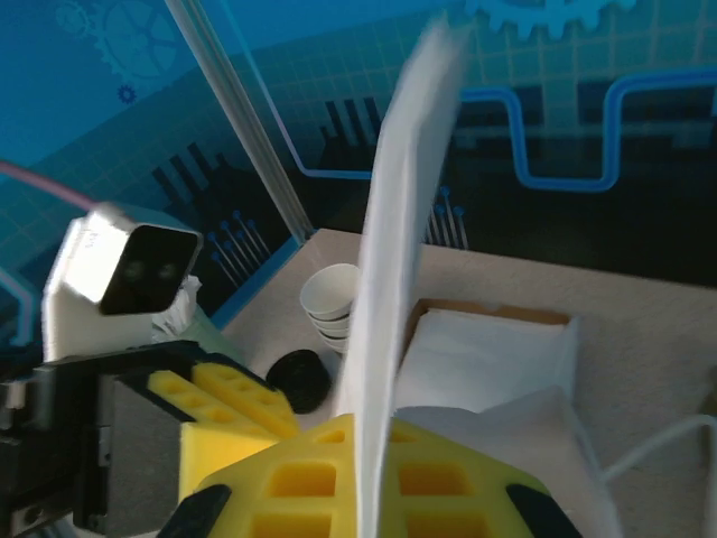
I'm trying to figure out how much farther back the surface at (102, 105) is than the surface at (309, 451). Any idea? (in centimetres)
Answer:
approx. 64.1 centimetres
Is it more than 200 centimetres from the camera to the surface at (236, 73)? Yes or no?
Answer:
no
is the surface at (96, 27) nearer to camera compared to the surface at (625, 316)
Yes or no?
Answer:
no
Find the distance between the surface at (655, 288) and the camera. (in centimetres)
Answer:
approx. 60.9 centimetres
